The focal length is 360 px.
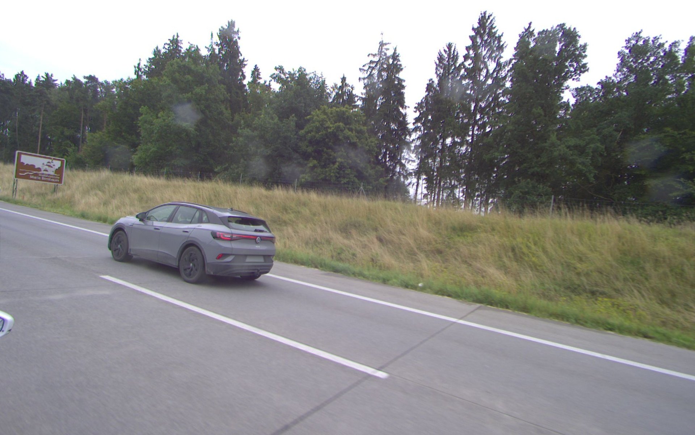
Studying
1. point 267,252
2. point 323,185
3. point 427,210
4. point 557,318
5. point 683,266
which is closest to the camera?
point 267,252

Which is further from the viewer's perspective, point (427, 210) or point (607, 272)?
point (427, 210)

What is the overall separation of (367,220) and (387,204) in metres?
1.73

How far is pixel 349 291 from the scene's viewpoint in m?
8.95

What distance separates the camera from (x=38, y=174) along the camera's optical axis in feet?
108

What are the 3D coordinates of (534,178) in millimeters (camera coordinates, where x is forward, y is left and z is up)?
(32148, -16664, 4220)

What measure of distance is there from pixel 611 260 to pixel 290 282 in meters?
13.1

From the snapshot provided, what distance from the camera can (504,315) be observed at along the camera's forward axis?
8708 mm

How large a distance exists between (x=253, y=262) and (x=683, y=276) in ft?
48.1

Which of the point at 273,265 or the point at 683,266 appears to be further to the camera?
the point at 683,266

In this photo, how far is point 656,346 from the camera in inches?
298

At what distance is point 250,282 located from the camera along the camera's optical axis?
6487mm

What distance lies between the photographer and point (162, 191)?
1145 inches

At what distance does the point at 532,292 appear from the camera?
12.5 meters

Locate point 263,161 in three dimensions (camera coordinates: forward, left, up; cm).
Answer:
(3082, 741, 548)

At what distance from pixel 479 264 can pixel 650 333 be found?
20.2 feet

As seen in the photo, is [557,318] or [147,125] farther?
[147,125]

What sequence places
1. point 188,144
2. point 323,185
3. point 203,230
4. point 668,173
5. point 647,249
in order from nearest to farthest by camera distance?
point 203,230 < point 647,249 < point 323,185 < point 668,173 < point 188,144

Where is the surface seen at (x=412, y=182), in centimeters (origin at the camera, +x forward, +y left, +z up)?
(4700, -831, 573)

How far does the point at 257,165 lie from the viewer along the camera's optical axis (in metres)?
33.0

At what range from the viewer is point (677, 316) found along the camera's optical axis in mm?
10708

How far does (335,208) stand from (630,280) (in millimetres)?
13998

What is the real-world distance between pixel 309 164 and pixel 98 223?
16.3m
